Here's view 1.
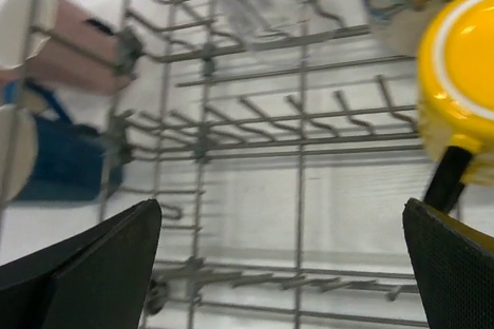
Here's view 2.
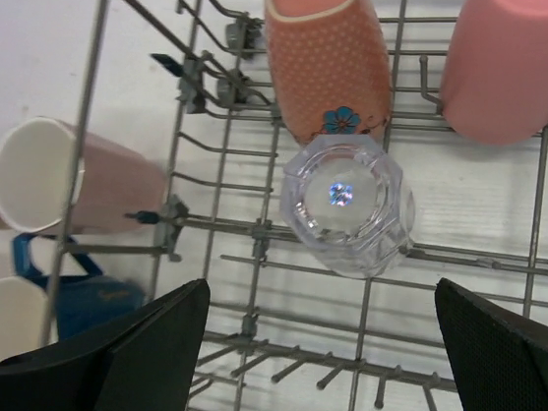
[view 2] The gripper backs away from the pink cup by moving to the left.
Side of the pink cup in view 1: left.
